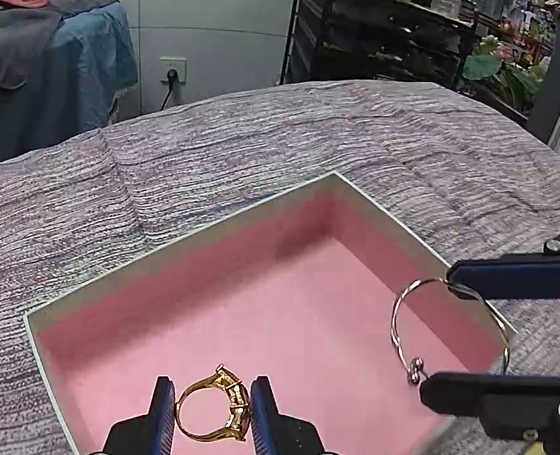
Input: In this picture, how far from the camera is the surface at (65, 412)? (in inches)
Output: 5.1
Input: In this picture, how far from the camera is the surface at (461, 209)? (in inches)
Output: 12.4
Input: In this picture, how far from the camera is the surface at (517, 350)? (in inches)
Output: 8.7
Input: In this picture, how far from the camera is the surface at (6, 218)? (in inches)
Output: 10.1
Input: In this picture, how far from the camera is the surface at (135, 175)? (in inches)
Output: 11.9
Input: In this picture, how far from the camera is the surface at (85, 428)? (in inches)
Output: 6.1
